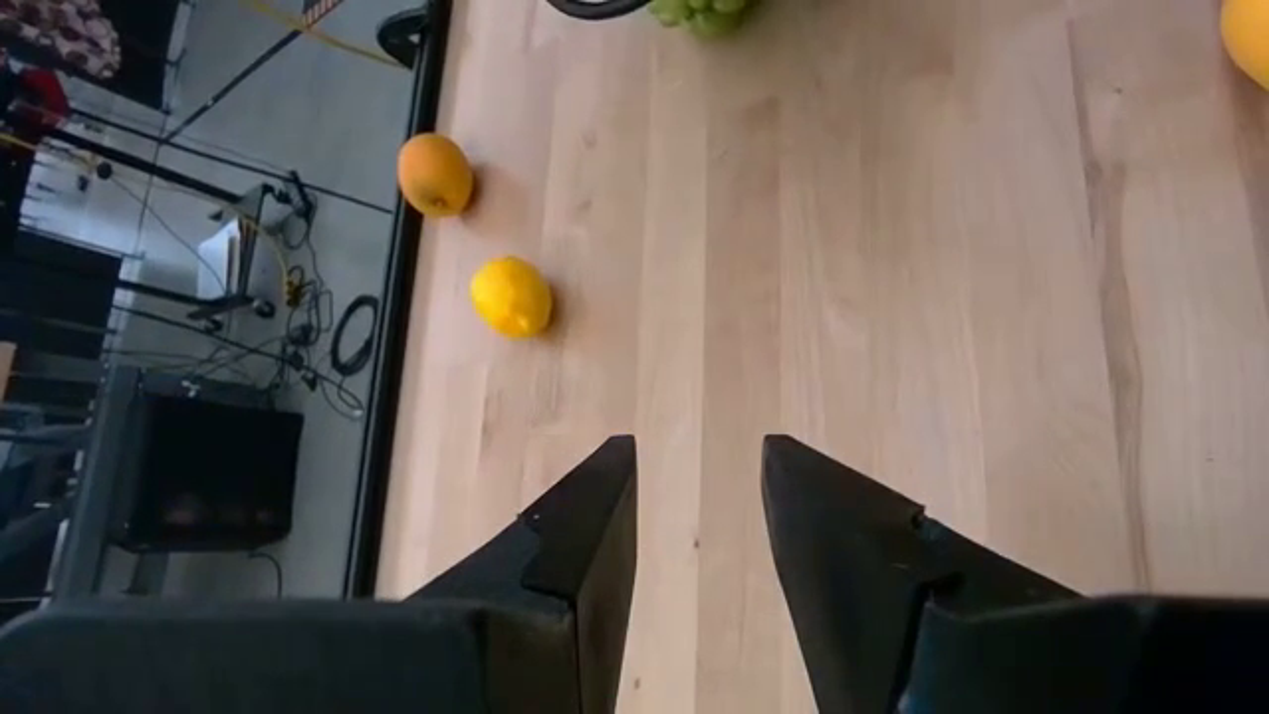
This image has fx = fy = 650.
Query: Does the yellow lemon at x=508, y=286 come in wider than 0.027m?
a) No
b) Yes
Result: b
Query: As the camera sees it, how much left or right, up or down, and forward or back does the orange at x=433, y=169 need to travel to get to the yellow lemon at x=508, y=286?
a) left 0.077m, up 0.103m and back 0.086m
b) right 0.077m, up 0.103m and back 0.086m
c) right 0.077m, down 0.103m and back 0.086m
d) left 0.077m, down 0.103m and back 0.086m
Result: c
Query: Can you confirm whether the orange at x=433, y=169 is wider than 0.1m?
a) Yes
b) No
Result: b
